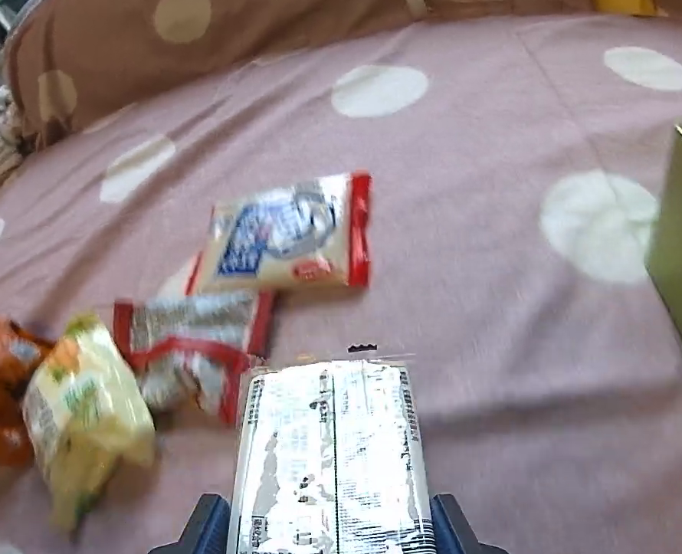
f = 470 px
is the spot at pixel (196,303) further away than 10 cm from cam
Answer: yes
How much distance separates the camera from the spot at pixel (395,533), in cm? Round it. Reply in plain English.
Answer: Relative to the camera, the spot at pixel (395,533) sits at a depth of 9 cm.
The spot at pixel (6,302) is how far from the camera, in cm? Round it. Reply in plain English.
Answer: Seen from the camera, the spot at pixel (6,302) lies at a depth of 30 cm.
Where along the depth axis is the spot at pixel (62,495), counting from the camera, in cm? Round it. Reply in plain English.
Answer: The camera is separated from the spot at pixel (62,495) by 17 cm.
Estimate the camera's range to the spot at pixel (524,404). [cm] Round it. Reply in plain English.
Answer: Along the camera's viewing axis, the spot at pixel (524,404) is 15 cm out.
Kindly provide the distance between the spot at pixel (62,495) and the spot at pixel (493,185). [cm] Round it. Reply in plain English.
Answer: Between the spot at pixel (62,495) and the spot at pixel (493,185), the distance is 25 cm.
